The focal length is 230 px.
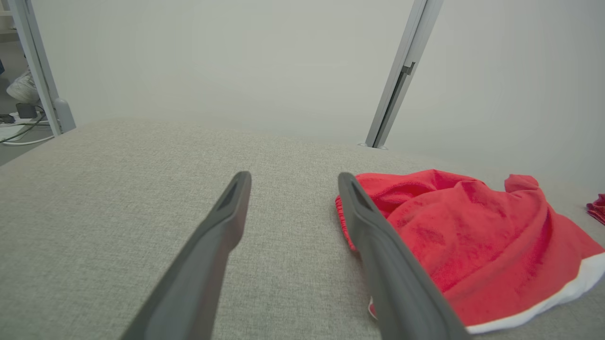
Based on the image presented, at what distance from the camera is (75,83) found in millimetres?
662

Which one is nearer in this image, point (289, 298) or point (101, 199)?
point (289, 298)

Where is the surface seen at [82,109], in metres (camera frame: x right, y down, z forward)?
(-0.702, -0.171, 0.706)

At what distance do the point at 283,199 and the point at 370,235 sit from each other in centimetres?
19.5

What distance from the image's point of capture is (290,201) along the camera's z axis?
0.855 feet

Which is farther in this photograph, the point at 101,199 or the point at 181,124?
the point at 181,124

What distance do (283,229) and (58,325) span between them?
0.170 meters

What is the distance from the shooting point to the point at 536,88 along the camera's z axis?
0.643 metres

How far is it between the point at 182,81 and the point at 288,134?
345 mm

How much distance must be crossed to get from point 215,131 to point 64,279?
0.291m

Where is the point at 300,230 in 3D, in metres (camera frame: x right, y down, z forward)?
(-0.002, 0.066, 0.228)

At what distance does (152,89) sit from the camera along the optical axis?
671 mm

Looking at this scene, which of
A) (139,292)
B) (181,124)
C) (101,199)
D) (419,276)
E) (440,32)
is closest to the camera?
(419,276)

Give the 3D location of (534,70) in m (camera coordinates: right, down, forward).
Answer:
(0.656, -0.264, 0.617)

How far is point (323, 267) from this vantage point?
0.652ft

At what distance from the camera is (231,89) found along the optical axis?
0.668 metres

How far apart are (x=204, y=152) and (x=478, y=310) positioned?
340 millimetres

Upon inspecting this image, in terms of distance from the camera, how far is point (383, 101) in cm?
68.3

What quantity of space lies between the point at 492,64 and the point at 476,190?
608mm

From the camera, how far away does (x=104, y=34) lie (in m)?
0.593

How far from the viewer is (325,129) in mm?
727

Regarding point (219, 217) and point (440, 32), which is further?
point (440, 32)

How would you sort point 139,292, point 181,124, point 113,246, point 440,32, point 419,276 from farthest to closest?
1. point 440,32
2. point 181,124
3. point 113,246
4. point 139,292
5. point 419,276
